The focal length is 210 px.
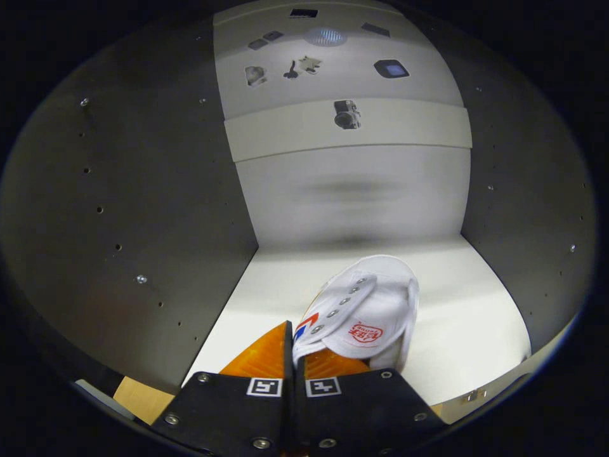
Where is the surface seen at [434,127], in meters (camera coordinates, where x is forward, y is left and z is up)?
(0.207, -0.177, 0.157)

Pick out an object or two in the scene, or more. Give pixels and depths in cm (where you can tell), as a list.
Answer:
- shoe cabinet [137,221]: 12.7 cm
- white shoe [366,311]

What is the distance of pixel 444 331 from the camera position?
0.148 meters

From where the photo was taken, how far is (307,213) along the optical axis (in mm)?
300

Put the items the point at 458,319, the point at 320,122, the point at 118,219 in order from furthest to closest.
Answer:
the point at 320,122 → the point at 458,319 → the point at 118,219

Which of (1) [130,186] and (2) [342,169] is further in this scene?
(2) [342,169]

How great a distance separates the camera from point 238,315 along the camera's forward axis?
21.0 centimetres

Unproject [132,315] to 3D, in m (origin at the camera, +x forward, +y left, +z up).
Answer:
(0.103, 0.131, -0.075)

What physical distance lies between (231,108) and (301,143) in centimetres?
11.8

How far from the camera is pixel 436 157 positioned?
23.1 centimetres

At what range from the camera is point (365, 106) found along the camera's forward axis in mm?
213

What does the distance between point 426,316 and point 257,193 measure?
0.923 ft

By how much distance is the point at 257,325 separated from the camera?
0.641ft

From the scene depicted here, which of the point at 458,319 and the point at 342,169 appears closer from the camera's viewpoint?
the point at 458,319

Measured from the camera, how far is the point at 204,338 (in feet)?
0.574

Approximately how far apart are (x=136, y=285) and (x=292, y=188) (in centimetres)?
23.1

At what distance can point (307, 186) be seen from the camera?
10.99 inches

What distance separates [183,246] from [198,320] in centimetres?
9.0
